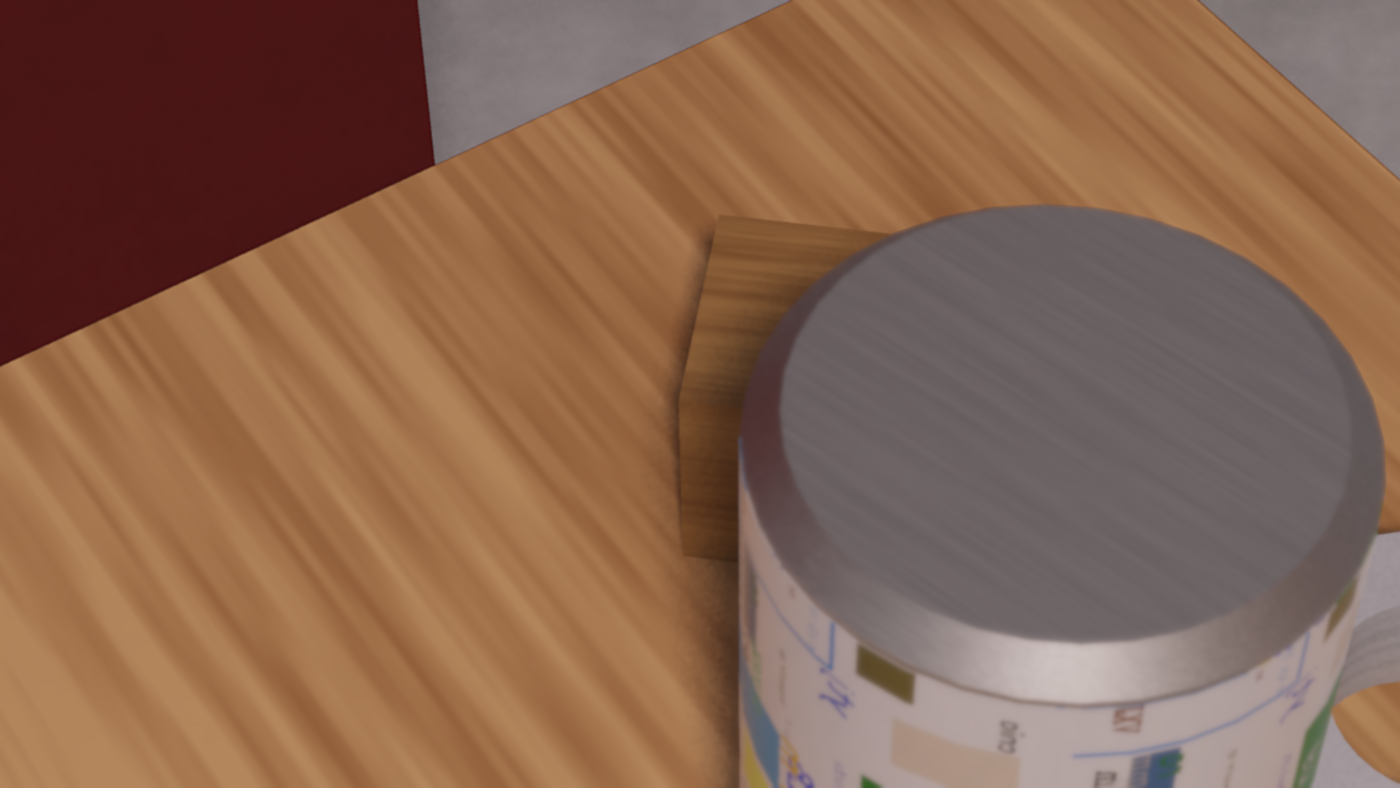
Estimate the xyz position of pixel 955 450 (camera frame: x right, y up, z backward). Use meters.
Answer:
(0.026, -0.006, -0.315)

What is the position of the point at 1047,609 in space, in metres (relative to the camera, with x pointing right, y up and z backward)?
(0.034, -0.021, -0.303)

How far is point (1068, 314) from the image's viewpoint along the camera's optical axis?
1.073ft

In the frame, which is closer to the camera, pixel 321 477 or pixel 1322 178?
pixel 321 477

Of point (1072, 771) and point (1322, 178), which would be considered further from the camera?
point (1322, 178)

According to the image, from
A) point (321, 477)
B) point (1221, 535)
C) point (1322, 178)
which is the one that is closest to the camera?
point (1221, 535)

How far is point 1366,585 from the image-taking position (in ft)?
1.416

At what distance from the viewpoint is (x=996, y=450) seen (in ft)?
1.035

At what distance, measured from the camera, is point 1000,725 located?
0.305 meters

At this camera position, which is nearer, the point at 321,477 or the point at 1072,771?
the point at 1072,771

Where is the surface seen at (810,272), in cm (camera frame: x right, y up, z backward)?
(1.6, 1.7, -44.8)

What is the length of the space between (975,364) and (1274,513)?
0.035m

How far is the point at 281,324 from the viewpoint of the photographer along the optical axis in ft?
1.608

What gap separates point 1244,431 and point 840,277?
0.150 ft

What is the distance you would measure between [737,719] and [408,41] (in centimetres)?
51.4

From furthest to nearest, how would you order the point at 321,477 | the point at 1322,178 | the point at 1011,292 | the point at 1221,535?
1. the point at 1322,178
2. the point at 321,477
3. the point at 1011,292
4. the point at 1221,535

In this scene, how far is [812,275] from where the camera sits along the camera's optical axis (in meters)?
0.447

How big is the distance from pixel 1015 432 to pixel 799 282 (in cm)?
13.2

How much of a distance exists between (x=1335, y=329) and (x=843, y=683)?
19.7cm

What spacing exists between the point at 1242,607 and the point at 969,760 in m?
0.031

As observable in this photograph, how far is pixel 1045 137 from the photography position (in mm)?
515

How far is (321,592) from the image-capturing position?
1.498ft

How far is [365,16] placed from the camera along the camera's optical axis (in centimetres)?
90.7
